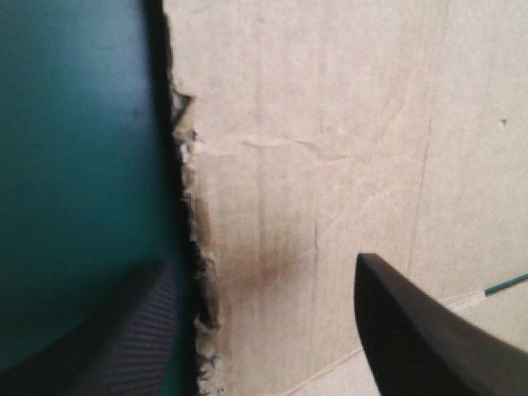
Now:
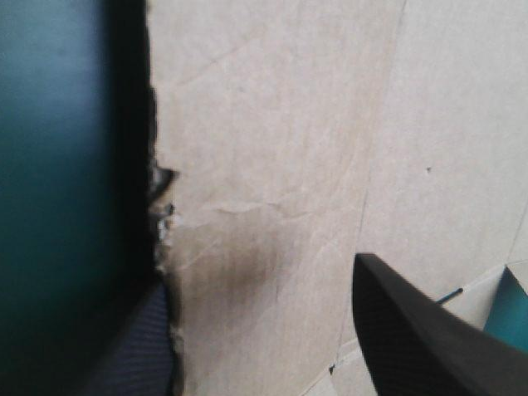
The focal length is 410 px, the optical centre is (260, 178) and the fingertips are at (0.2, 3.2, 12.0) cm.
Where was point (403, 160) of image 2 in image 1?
[470, 109]
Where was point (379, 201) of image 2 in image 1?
[443, 155]
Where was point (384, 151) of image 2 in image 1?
[447, 98]
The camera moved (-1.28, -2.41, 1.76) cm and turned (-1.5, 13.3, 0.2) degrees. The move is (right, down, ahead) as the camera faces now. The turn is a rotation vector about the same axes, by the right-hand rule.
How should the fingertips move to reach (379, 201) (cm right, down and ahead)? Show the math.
Same point in image 1: (443, 155)
Lens distortion: small
With the camera's turn undone = (443, 155) rotated by (1.5, -13.3, -0.2) degrees = (338, 146)
Disparity in y = 146 - 201 = -55 px
Pixels from centre = 146 - 178 = -32 px
Depth = (focal length * move down - pixels from centre * move ahead) / disparity = (410 * (-2.41) - (-32) * 1.76) / (-55) = (-988.1 - (-56.32)) / (-55) = -931.78 / (-55) = 16.9 cm
Right of the camera = (x - centre x) * depth / focal length = (379 - 260) * 16.9 / 410 = 4.9 cm
Down from the camera = (y - centre y) * depth / focal length = (201 - 178) * 16.9 / 410 = 0.9 cm
Offset = (right, down, depth) - fingertips = (4.9, 0.9, 16.9) - (0.2, 3.2, 12.0) = (4.7, -2.3, 4.9) cm
Would closing now pinch that exact spot? no
